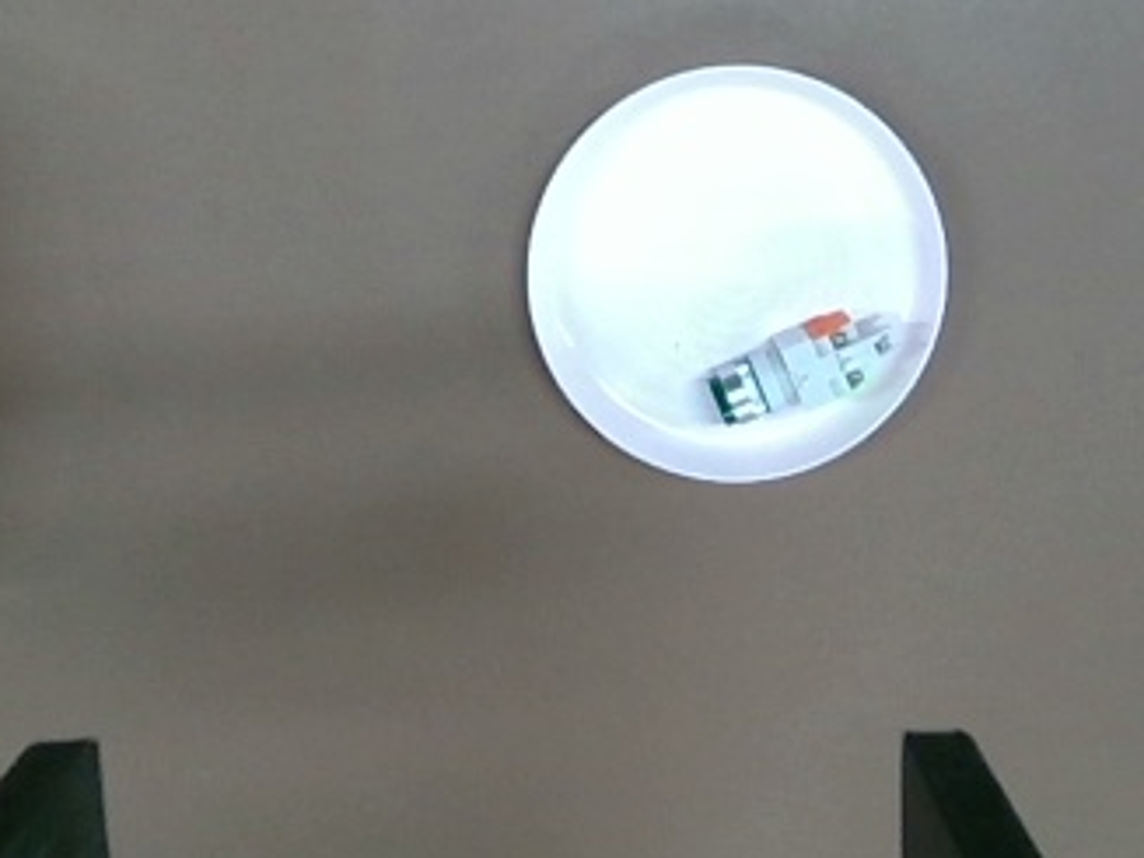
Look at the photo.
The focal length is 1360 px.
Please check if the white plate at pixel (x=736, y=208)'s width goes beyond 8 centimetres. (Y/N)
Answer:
Y
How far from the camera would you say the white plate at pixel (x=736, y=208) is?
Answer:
The depth is 23.9 inches.
